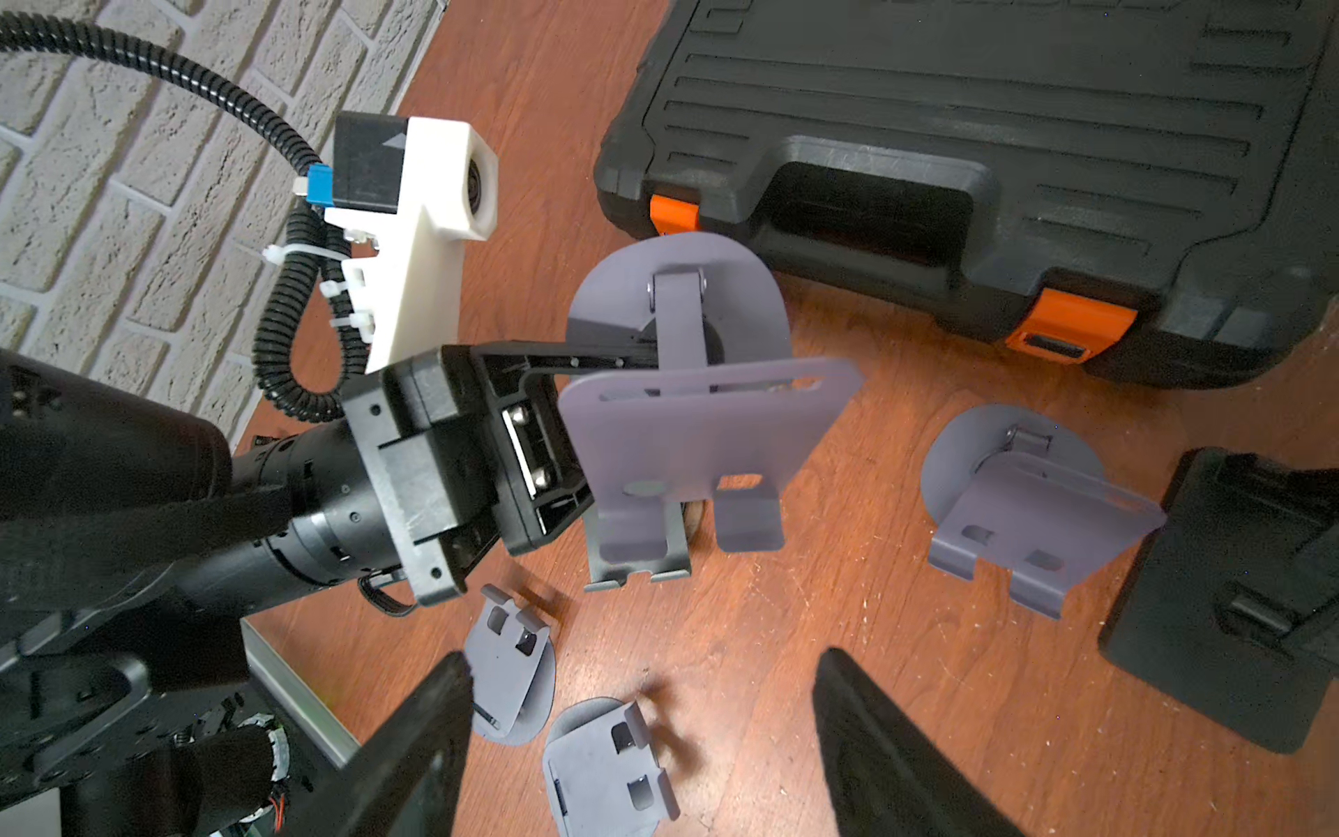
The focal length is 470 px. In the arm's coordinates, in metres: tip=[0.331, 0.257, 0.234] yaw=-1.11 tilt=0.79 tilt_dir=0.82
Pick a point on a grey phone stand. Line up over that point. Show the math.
Grey phone stand: pixel (657, 291)
Where the gripper would land: (766, 590)
Offset right in the image: about -0.012 m
Offset up in the image: about 0.104 m
Image right, in the arm's axes = (cos(yaw), sin(yaw)) = (cos(-1.11), sin(-1.11)) = (0.445, -0.896)
Image up, in the arm's axes = (-sin(yaw), cos(yaw)) = (0.896, 0.445)
Move = offset right * image right + offset up * image up = -0.012 * (0.445, -0.896) + 0.104 * (0.896, 0.445) = (0.088, 0.057) m
Goal = tip + move = (0.331, 0.257) + (0.088, 0.057) = (0.419, 0.314) m
Length of the move = sqrt(0.088^2 + 0.057^2) = 0.105 m
Lined up before moving (within 0.02 m)? 0.105 >= 0.02, so no
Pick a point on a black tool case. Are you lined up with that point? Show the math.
Black tool case: pixel (950, 158)
Where the gripper would land: (766, 590)
Offset right in the image: about 0.114 m
Offset up in the image: about 0.205 m
Image right, in the arm's axes = (cos(yaw), sin(yaw)) = (cos(-1.11), sin(-1.11)) = (0.445, -0.896)
Image up, in the arm's axes = (-sin(yaw), cos(yaw)) = (0.896, 0.445)
Move = offset right * image right + offset up * image up = 0.114 * (0.445, -0.896) + 0.205 * (0.896, 0.445) = (0.234, -0.011) m
Goal = tip + move = (0.331, 0.257) + (0.234, -0.011) = (0.565, 0.246) m
Length of the move = sqrt(0.234^2 + (-0.011)^2) = 0.234 m
Lined up (within 0.02 m)? 0.234 >= 0.02, so no
